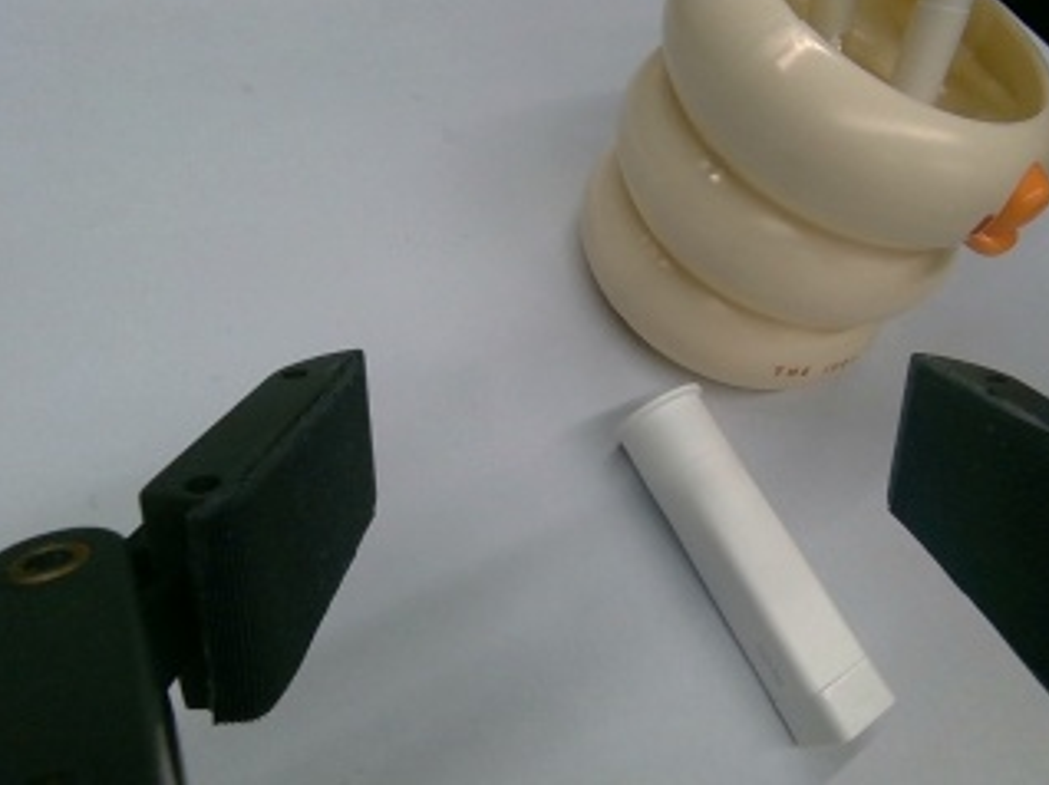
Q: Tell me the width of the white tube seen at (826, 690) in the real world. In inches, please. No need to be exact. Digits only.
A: 1
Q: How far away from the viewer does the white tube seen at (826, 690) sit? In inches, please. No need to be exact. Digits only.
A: 6
